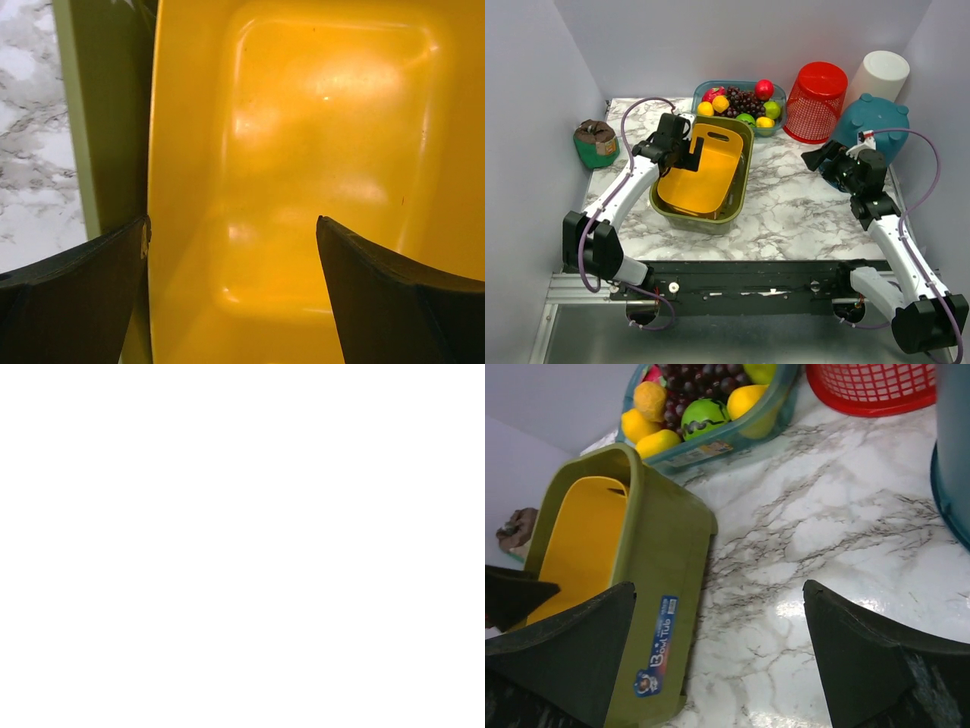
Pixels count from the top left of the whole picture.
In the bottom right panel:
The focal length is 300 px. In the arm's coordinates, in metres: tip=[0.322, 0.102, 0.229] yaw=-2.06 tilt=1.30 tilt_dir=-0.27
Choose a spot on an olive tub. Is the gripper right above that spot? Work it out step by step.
Olive tub: pixel (667, 554)
Going straight down, the gripper lands at: (852, 620)
Error right in the picture ≈ -0.176 m
Error up in the picture ≈ 0.084 m
Picture right, in the arm's axes = (cos(yaw), sin(yaw)) = (cos(-2.06), sin(-2.06)) = (-0.470, -0.883)
Picture up, in the arm's axes = (-sin(yaw), cos(yaw)) = (0.883, -0.470)
Move = error right · picture right + error up · picture up = -0.176 · (-0.470, -0.883) + 0.084 · (0.883, -0.470) = (0.157, 0.116) m
Target = tip + move = (0.322, 0.102) + (0.157, 0.116) = (0.479, 0.218) m
Length of the move = √(0.157² + 0.116²) = 0.195 m
Lined up (within 0.02 m)? 0.195 ≥ 0.02, so no
